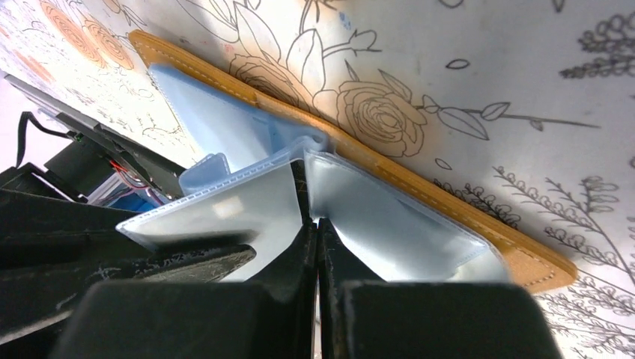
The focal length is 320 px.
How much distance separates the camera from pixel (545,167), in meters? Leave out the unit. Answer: 0.067
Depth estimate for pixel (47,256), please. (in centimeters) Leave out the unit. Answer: 9.3
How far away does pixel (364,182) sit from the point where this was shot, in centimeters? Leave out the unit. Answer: 10.4
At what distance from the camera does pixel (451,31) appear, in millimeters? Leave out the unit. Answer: 57
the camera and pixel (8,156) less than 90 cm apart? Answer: Yes.
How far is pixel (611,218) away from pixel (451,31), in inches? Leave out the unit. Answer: 2.1
